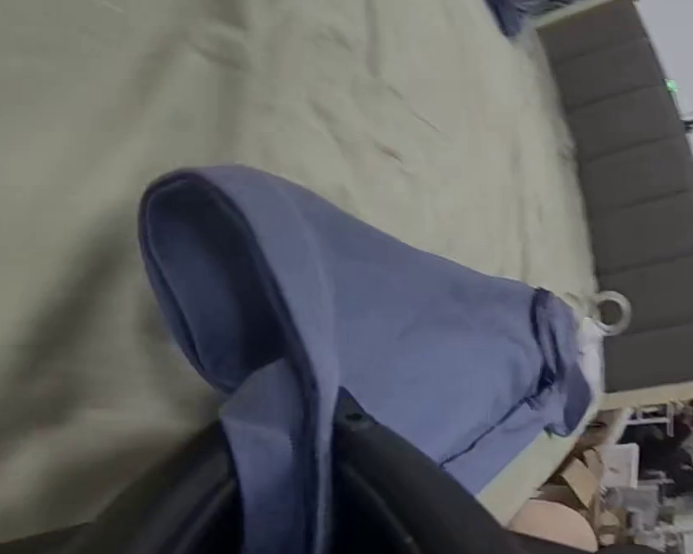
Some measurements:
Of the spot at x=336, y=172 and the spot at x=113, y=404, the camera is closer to the spot at x=113, y=404.
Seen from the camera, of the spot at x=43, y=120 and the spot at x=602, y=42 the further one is the spot at x=602, y=42.
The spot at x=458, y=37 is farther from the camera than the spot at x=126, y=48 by 375 mm.
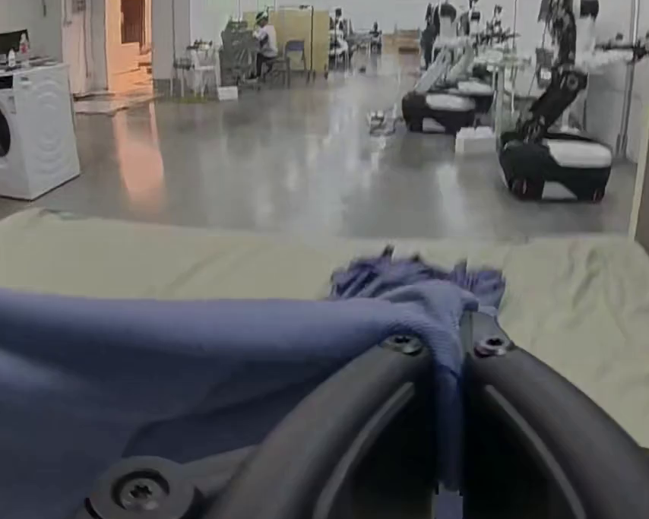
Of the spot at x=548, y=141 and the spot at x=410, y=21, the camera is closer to the spot at x=548, y=141.
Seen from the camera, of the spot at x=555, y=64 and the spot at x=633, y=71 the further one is the spot at x=633, y=71.
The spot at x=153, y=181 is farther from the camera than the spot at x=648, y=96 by 857 mm.
